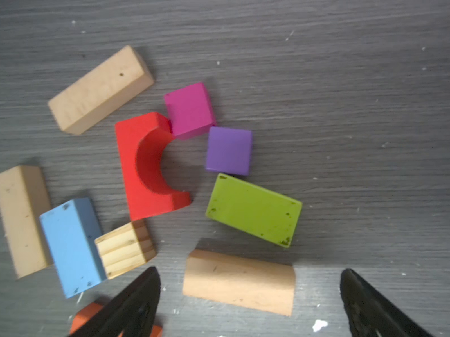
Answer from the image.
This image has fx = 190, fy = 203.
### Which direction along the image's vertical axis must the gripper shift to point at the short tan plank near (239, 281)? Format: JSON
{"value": "down"}

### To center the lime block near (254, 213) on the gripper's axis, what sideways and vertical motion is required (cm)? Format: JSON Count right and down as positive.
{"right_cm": 0.3, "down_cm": -0.6}

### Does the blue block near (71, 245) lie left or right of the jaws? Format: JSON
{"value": "left"}

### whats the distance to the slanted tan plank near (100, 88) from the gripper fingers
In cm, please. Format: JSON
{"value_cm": 16.1}

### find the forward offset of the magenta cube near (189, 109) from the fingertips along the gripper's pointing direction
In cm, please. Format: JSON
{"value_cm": 7.5}

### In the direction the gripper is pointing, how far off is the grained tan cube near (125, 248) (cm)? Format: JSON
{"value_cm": 3.5}

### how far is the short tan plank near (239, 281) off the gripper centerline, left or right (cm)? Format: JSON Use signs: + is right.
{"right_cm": -0.7}

